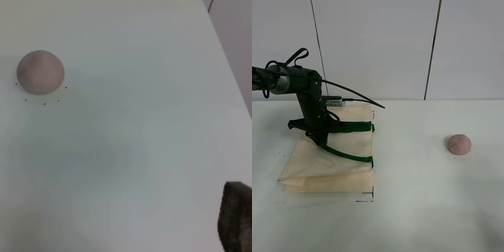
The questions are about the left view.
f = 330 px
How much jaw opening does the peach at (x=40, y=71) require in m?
around 0.070 m
